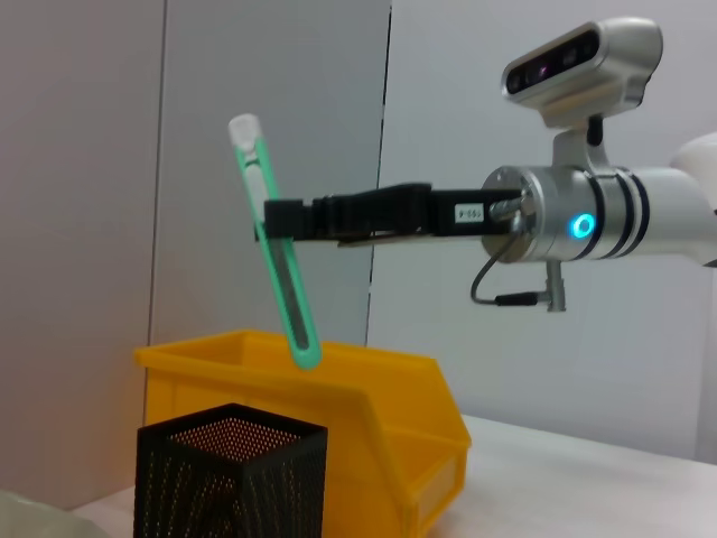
Question: For the spot at <255, 424> and the spot at <124, 120>, which is farther from the camera?
Answer: The spot at <124, 120>.

Question: What's the as-the-crow-flies distance from the spot at <255, 424> to the spot at <313, 90>?
Answer: Around 44.5 centimetres.

Question: What's the distance from my viewpoint to the spot at <641, 455>?
Answer: Around 72.3 centimetres.

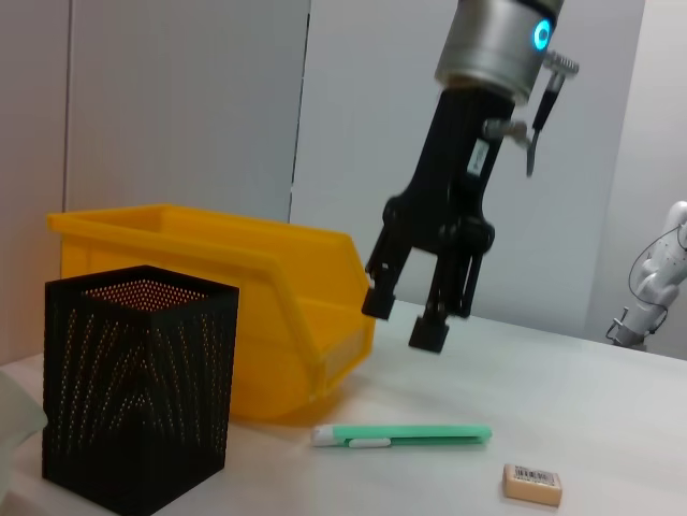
Question: For the spot at <141, 438> and the spot at <227, 453>, which is farther from the camera?
Answer: The spot at <227, 453>.

Question: What's the as-the-crow-flies distance from the spot at <346, 339> to the spot at <227, 453>?
Answer: Around 11.7 centimetres.

Question: What's the distance from my viewpoint to the spot at <346, 339>?
Answer: Around 47.3 centimetres.

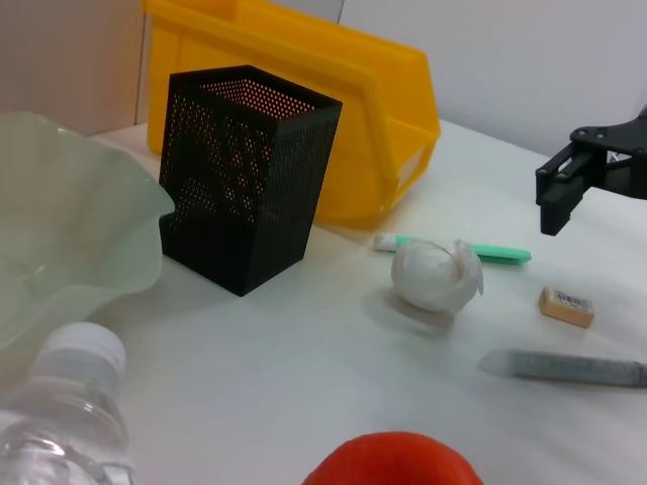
Question: For the spot at <603, 217> and the spot at <149, 320>, which is farther from the camera?
Answer: The spot at <603, 217>.

Question: What's the as-the-crow-flies distance from the spot at <329, 188> to the spot at <479, 460>?
Answer: Around 22.7 centimetres.

Question: What's the distance from my viewpoint to the spot at <203, 341>?
Answer: Around 32.0 centimetres.

